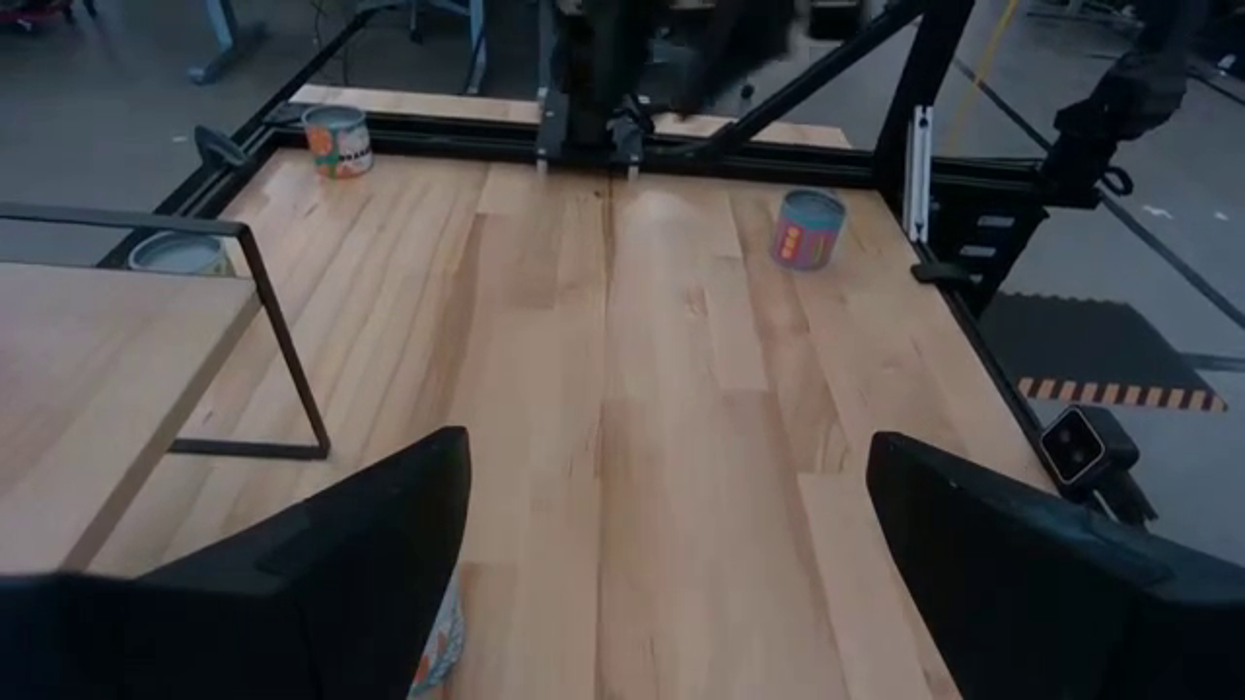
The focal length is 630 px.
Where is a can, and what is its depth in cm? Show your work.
Pixel: (335, 125)
Edges: (331, 105), (345, 178)
Apparent size = sqrt((345 - 331)**2 + (178 - 105)**2) = 74 px
True size ~ 8.3 cm
Distance = focal length * true size / apparent size = 630 * 8.3 / 74 = 70.7 cm
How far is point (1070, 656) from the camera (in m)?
0.07
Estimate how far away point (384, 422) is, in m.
0.45
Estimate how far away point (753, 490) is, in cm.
43.5
